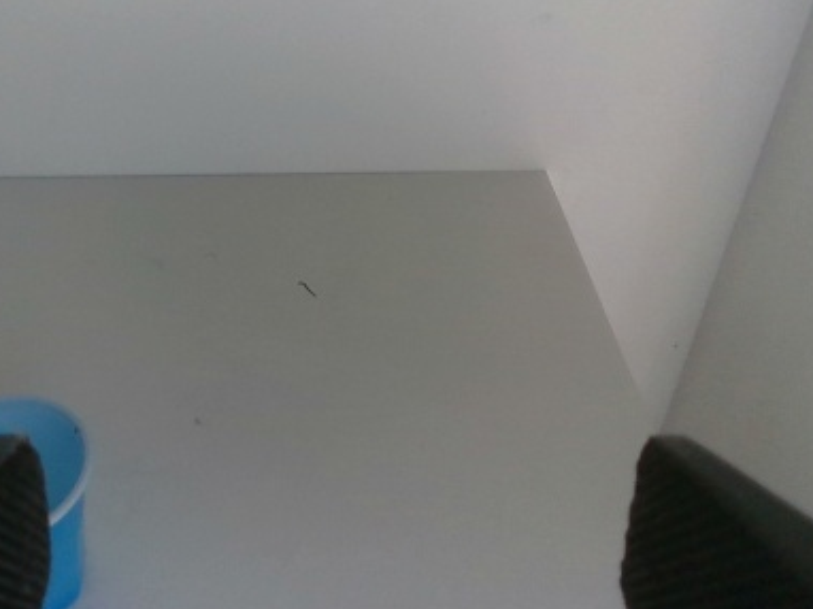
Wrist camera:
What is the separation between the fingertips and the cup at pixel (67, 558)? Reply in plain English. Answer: The cup at pixel (67, 558) lies roughly 0.299 metres from the fingertips.
